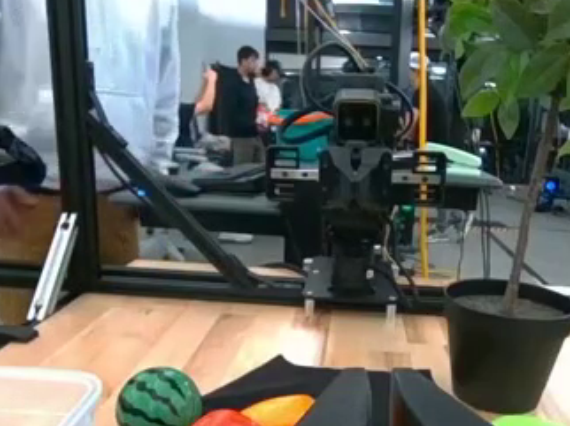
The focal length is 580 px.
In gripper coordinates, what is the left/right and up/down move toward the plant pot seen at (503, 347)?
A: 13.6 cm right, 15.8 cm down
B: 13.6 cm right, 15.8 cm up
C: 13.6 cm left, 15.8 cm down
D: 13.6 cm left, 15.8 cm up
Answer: A: 13.6 cm right, 15.8 cm down
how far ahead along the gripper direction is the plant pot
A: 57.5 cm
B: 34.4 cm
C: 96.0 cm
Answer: B: 34.4 cm
